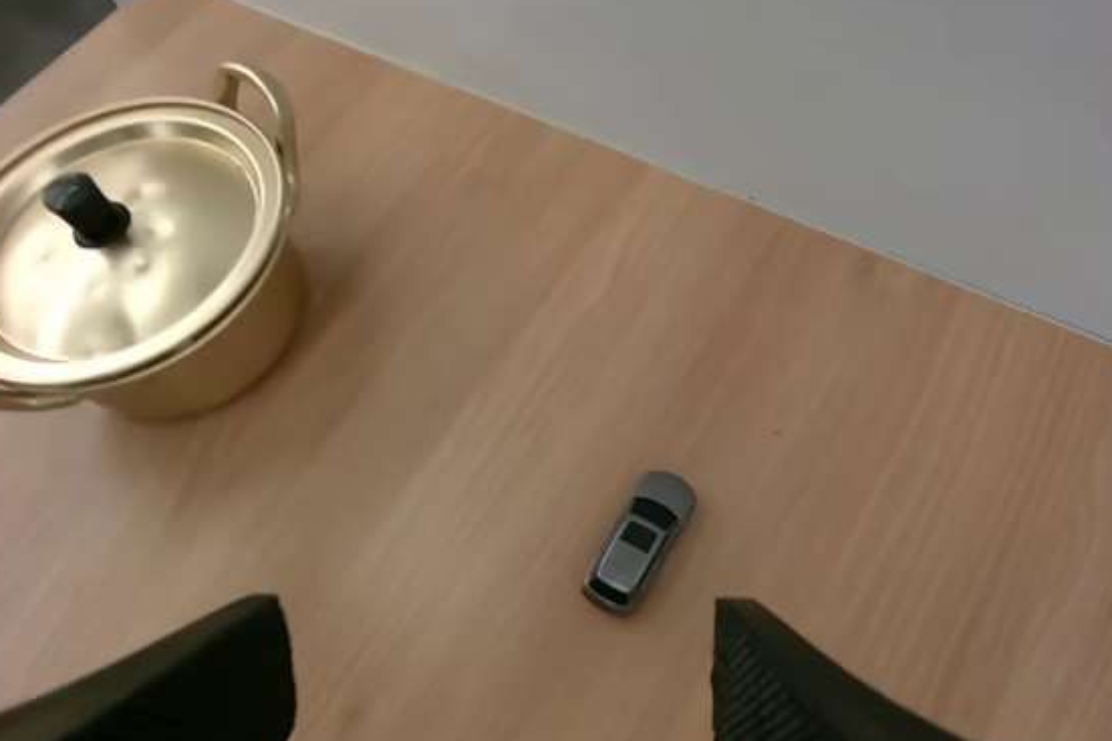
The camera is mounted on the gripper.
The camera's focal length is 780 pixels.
Query: How wide is the small grey toy car seen at (627, 564), for grasping purposes? Reply in plain English.
Result: About 2.4 cm.
Query: Longest visible extent of the small grey toy car seen at (627, 564)? Reply in plain English.
Result: Best guess, 6.7 cm.
Query: What's the 3D distance the pot seen at (121, 268) to the small grey toy car seen at (627, 564)? Reply in plain English.
Result: roughly 26.2 cm
